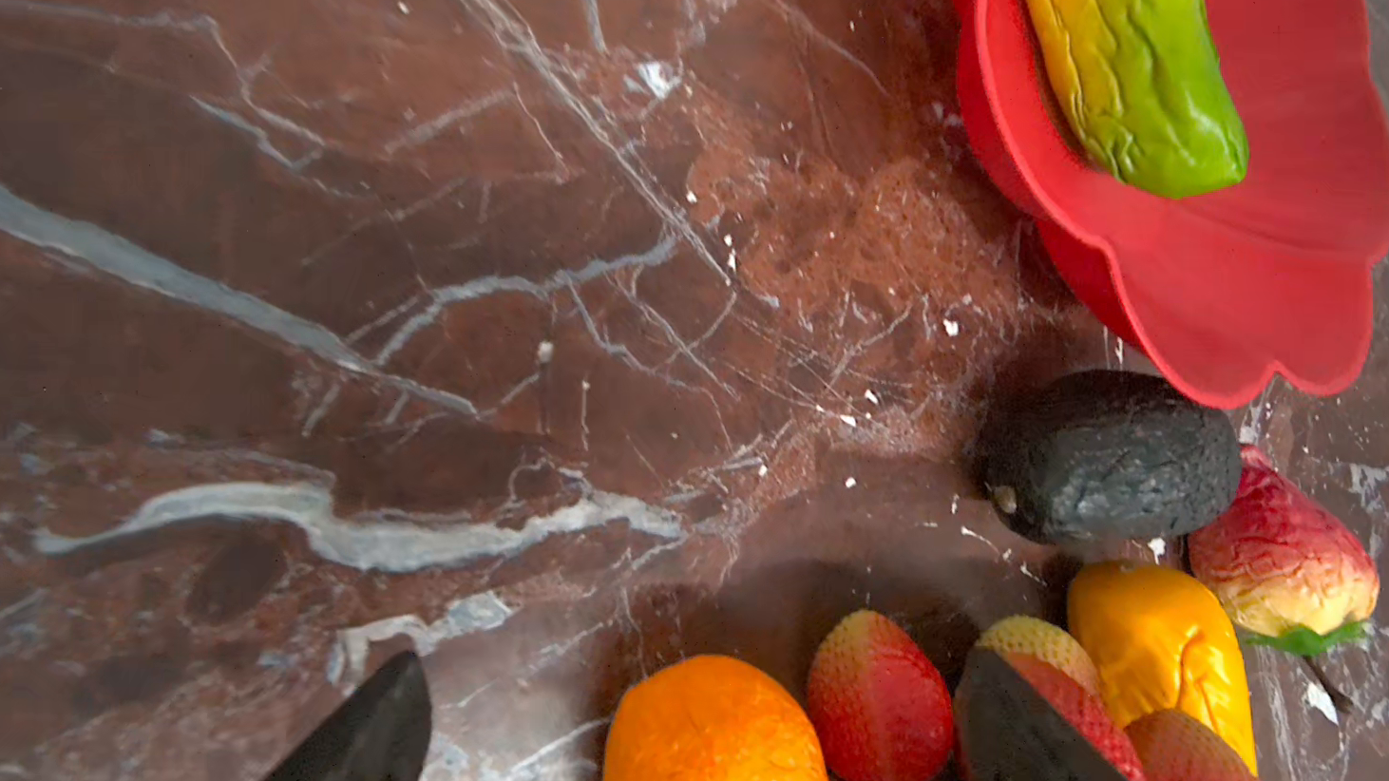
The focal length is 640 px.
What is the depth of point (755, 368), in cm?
18.4
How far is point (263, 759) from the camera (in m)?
0.126
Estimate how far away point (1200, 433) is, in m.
0.188
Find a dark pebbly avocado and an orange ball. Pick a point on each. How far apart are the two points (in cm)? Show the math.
Dark pebbly avocado: pixel (1111, 458), depth ≈ 18.2 cm
Orange ball: pixel (712, 763), depth ≈ 13.0 cm
Difference across the image ≈ 12.5 cm
Depth difference = 18.2 − 13.0 = 5.2 cm
Straight-line distance = √(difference across the image² + depth difference²) = √(12.5² + 5.2²) = 13.5 cm
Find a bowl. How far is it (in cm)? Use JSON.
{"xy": [1231, 280], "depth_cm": 25.9}
